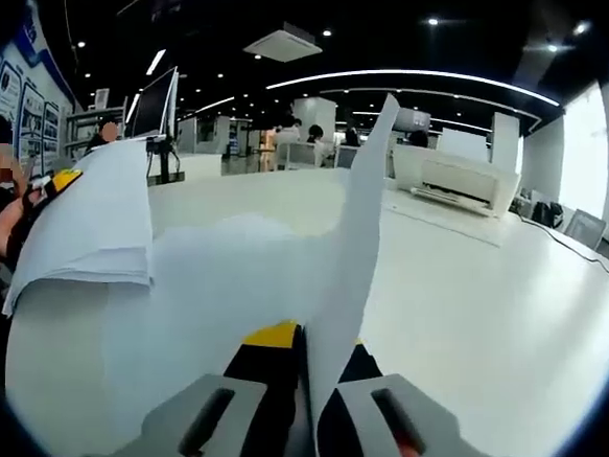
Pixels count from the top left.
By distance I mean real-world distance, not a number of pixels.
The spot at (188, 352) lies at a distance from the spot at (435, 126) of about 595.4 centimeters.
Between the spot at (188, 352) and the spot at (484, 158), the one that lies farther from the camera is the spot at (484, 158).
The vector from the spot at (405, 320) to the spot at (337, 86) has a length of 537.9 centimeters.
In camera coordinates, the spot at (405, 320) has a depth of 13.2 centimeters.
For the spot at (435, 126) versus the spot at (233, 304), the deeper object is the spot at (435, 126).
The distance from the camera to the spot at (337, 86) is 428.7 centimeters.
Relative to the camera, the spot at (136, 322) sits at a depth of 10.1 centimeters.
